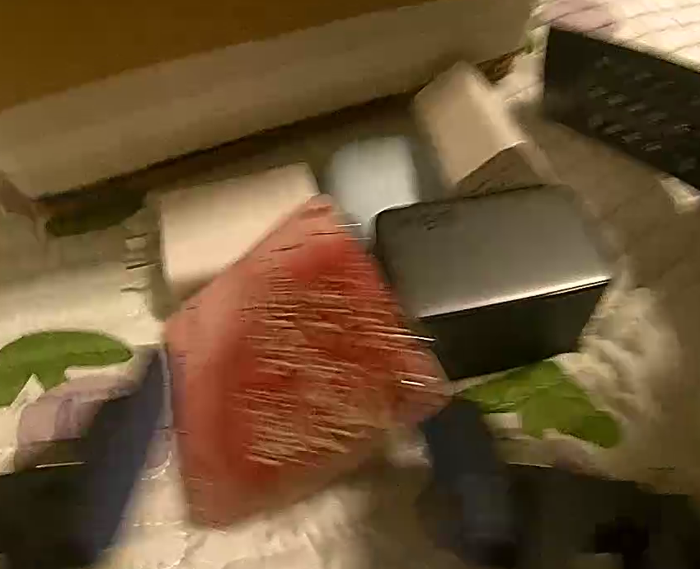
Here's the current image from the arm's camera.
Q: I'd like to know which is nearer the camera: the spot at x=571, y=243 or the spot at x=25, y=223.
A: The spot at x=571, y=243
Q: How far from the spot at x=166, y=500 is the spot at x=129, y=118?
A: 10.9 centimetres
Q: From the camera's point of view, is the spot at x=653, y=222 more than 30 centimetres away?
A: No
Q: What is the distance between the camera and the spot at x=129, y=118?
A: 13.3 centimetres
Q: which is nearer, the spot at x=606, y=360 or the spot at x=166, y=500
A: The spot at x=166, y=500
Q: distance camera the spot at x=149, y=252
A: 16.8 centimetres
